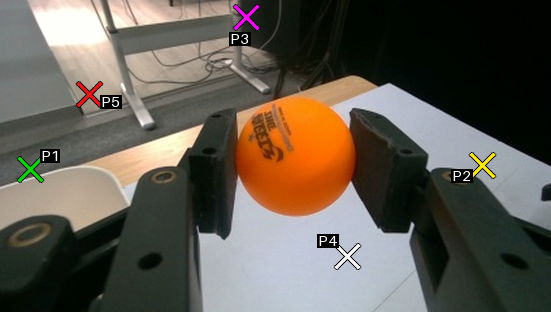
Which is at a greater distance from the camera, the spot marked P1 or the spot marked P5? The spot marked P5.
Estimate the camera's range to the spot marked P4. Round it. About 1 foot.
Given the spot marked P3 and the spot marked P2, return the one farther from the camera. The spot marked P3.
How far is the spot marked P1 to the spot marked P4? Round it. About 5 feet.
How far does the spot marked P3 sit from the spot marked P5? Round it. About 4 feet.
